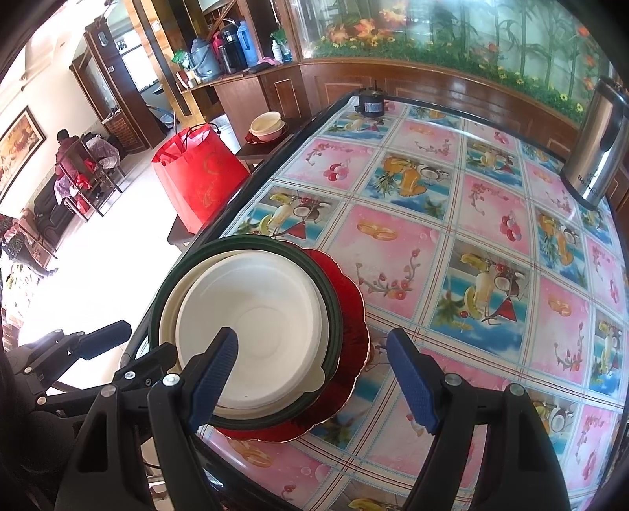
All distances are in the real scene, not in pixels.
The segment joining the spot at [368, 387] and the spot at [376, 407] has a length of 0.022m.
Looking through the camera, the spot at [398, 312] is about 0.241m away.
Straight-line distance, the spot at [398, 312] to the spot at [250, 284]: 0.153m.
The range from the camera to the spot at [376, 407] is 0.196m.
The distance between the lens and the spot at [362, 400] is 0.202m.
